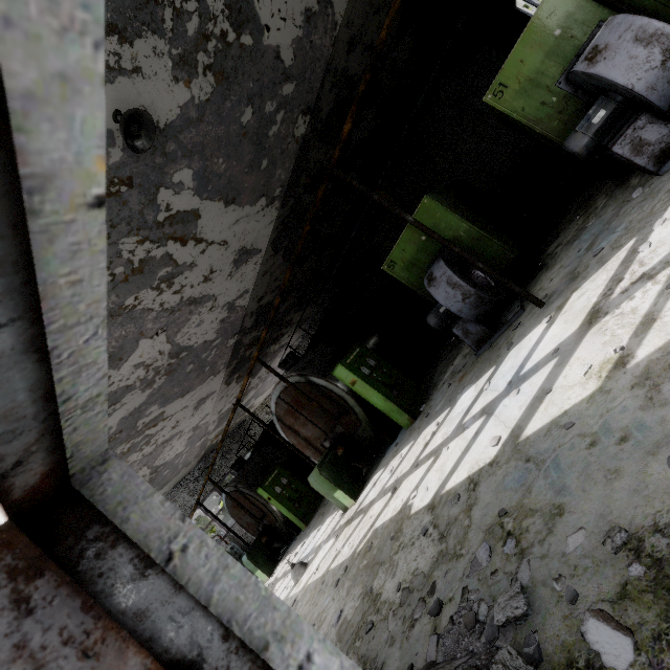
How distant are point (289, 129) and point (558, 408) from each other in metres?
8.61

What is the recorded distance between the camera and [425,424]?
7.47 m

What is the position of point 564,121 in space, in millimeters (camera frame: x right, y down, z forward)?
(4113, -3813, 5996)

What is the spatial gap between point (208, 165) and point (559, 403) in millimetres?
7440

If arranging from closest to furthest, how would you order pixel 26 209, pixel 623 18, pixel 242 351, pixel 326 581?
1. pixel 26 209
2. pixel 623 18
3. pixel 326 581
4. pixel 242 351

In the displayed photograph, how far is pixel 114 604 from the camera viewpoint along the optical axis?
1.94ft

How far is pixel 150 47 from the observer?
15.6ft

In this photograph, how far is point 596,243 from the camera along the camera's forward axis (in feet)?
17.7

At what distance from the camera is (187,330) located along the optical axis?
1040 cm

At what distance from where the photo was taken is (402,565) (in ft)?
13.8

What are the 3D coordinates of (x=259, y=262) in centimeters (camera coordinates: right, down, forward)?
(-264, -253, 1165)

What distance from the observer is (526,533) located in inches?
107

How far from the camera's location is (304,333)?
2438 cm

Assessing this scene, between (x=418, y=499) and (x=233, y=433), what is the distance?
71.2ft

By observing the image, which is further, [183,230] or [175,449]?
[175,449]

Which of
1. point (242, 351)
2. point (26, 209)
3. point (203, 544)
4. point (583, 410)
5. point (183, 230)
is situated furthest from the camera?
point (242, 351)

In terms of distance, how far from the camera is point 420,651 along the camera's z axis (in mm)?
2916

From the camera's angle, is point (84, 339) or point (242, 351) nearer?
point (84, 339)

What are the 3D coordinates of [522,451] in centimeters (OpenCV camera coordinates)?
(195, 121, 348)

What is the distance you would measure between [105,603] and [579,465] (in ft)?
10.5

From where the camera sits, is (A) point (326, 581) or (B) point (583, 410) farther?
(A) point (326, 581)

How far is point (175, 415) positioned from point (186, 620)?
14.7 meters

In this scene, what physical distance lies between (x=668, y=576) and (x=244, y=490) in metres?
14.6
